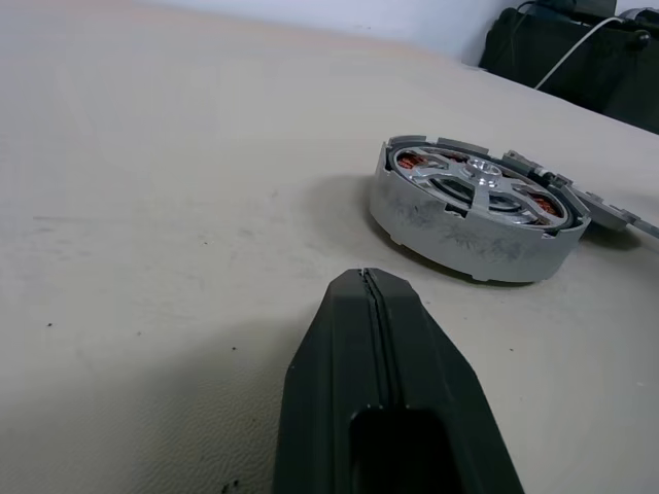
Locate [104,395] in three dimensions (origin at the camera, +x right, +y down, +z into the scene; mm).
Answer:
(-51, 34, 91)

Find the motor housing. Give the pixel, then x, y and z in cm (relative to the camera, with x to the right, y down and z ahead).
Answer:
(454, 233), at (4.9, -0.6, 15.9)

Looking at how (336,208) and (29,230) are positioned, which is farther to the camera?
(336,208)

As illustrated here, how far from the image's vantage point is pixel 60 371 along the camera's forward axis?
3.72 inches

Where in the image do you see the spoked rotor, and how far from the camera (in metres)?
(476, 189), 0.176 metres

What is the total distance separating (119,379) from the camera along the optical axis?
0.095 m

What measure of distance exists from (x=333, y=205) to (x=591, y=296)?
127 mm

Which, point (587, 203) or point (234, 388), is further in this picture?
point (587, 203)

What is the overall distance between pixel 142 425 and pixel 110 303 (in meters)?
0.043

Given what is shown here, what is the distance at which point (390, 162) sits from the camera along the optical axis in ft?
0.600

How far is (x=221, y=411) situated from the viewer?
92 mm

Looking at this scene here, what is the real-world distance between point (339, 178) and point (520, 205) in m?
0.093

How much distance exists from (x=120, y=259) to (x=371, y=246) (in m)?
0.096

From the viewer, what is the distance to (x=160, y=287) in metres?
0.125

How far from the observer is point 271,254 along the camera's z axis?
15.2 cm

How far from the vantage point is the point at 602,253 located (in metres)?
0.227

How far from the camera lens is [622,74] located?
2.694ft

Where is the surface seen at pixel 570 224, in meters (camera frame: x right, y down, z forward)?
(0.110, -0.011, 0.183)

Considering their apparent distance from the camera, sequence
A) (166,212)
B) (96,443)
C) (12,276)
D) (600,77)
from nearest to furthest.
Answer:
(96,443)
(12,276)
(166,212)
(600,77)
